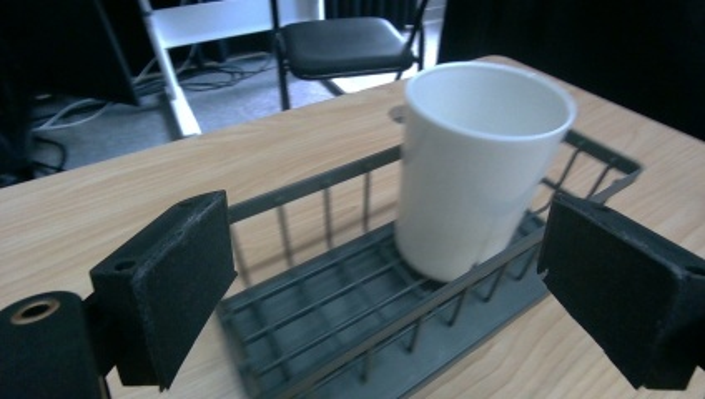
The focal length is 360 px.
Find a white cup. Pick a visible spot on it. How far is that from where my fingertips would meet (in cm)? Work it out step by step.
Where the fingertips would meet: pixel (385, 220), depth ≈ 11.2 cm
White cup: pixel (491, 113), depth ≈ 19.3 cm
Forward = object depth - fingertip depth = 19.3 - 11.2 = 8.1 cm
Right of the fingertips ≈ 6.5 cm
Down from the fingertips ≈ -5.2 cm
Distance = sqrt(forward^2 + right^2 + down^2) = sqrt(8.1^2 + 6.5^2 + (-5.2)^2) = 11.6 cm
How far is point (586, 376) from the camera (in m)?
0.214
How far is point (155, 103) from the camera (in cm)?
164.2
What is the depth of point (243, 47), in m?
1.969
